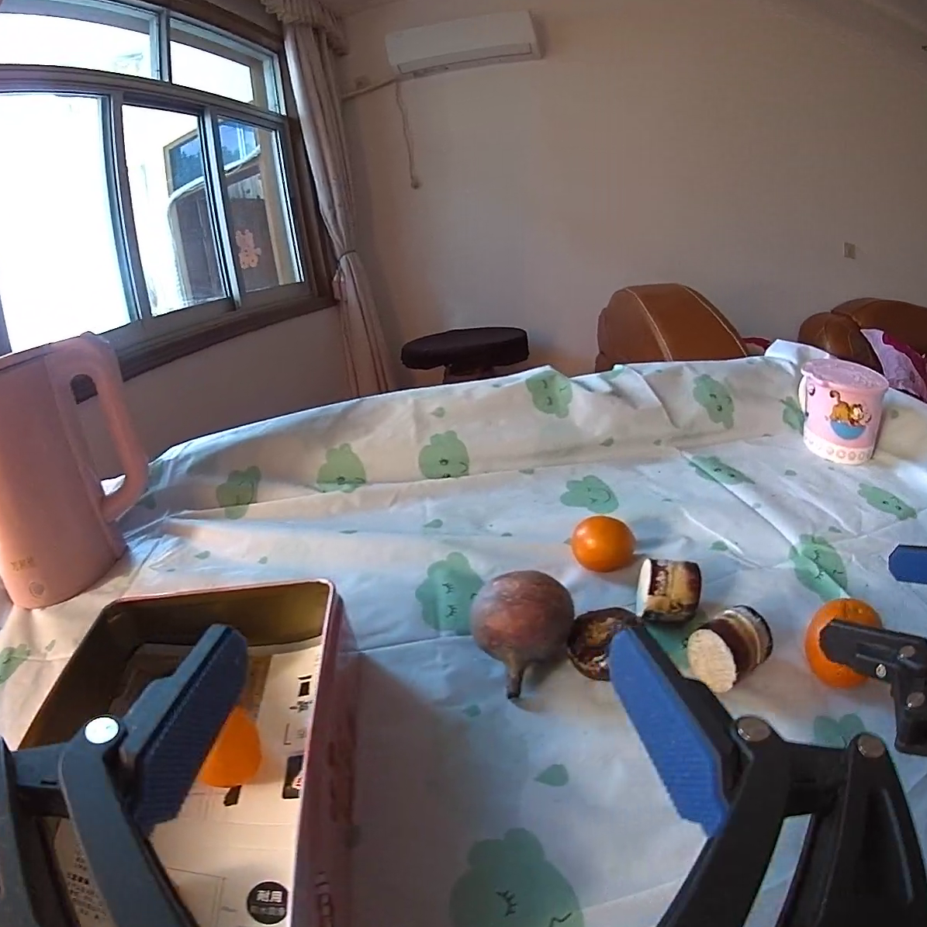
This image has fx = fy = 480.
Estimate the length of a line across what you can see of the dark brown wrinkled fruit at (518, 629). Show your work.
Actual span ≈ 4.6 cm
Opposite edges: (484, 650), (572, 598)
Span in the image = √((572 − 484)² + (650 − 598)²) = 102 px
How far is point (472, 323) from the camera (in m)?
2.442
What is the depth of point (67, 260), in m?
0.932
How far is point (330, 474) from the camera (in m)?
0.419
